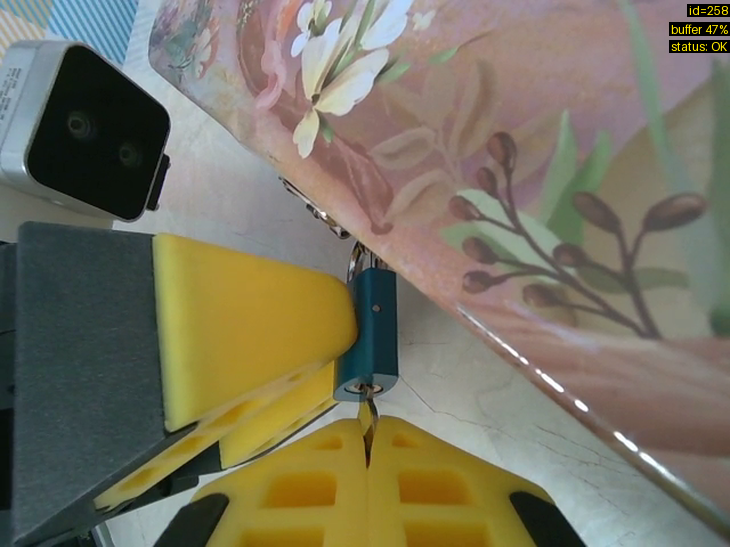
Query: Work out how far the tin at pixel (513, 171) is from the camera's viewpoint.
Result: Approx. 0.054 m
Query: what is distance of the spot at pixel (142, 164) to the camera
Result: Approx. 0.149 m
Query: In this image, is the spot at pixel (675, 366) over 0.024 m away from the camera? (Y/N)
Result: Y
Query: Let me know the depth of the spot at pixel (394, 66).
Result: Approx. 0.071 m
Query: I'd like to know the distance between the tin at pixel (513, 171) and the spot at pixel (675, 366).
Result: Approx. 0.027 m
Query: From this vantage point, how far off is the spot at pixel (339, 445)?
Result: Approx. 0.080 m
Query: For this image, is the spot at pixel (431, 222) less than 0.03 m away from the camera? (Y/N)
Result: N
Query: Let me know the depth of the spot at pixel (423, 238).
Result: Approx. 0.061 m
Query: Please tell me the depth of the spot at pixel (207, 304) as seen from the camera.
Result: Approx. 0.079 m
